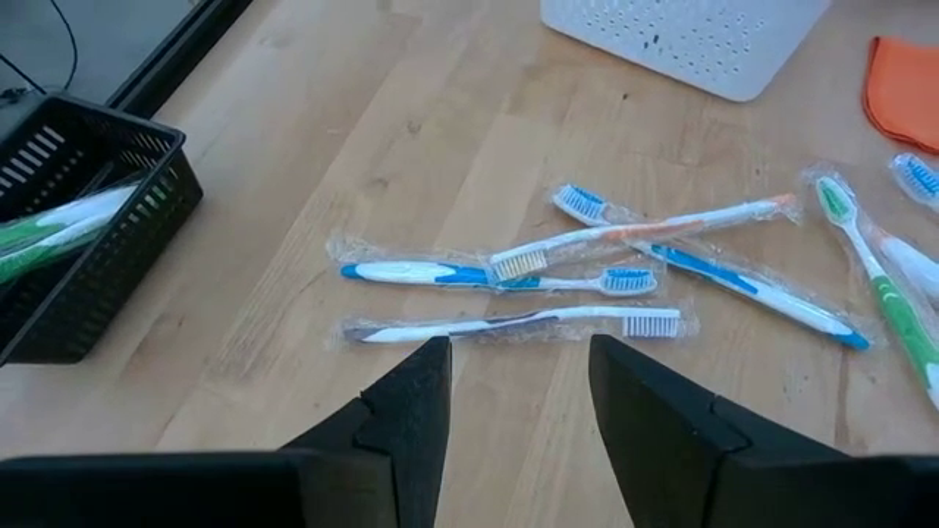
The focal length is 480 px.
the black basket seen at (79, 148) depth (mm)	319
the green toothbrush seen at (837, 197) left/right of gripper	right
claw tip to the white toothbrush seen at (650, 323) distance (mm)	170
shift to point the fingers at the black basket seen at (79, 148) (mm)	left 278, then up 23
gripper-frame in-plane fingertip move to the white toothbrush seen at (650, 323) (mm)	right 85, then down 60
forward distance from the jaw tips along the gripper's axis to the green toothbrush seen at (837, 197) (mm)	177
